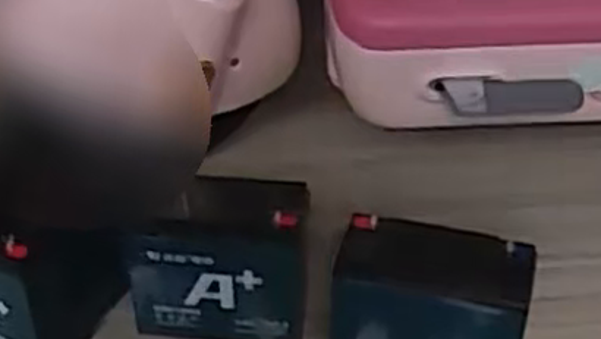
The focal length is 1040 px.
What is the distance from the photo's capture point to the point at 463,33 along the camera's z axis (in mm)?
1037

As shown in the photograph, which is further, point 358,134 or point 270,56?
point 358,134

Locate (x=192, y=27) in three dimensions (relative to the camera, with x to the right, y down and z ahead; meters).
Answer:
(-0.111, -0.147, 1.066)

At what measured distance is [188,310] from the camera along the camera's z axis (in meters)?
1.09

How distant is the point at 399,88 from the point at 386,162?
0.846ft

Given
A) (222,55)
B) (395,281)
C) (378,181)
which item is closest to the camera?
(395,281)

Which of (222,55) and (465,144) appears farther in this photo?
(465,144)

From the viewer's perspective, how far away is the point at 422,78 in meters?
1.06

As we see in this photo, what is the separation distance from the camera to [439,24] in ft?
3.37

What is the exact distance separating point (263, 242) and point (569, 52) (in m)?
0.36

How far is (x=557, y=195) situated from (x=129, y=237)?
1.811 ft

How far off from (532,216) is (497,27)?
32.5cm

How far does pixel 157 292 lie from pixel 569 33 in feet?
1.63

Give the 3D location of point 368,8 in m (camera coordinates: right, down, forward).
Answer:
(0.066, -0.156, 1.009)

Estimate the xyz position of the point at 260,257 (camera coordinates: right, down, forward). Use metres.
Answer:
(-0.039, 0.086, 1.011)

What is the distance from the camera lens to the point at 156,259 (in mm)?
1046

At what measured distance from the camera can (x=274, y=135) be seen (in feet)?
4.54

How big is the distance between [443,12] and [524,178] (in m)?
0.36

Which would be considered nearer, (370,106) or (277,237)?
(277,237)

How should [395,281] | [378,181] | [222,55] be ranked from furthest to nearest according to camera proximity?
[378,181]
[222,55]
[395,281]

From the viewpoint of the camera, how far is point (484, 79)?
1065mm

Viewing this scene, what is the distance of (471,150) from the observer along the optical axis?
134.7 cm

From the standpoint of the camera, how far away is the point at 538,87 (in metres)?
1.07
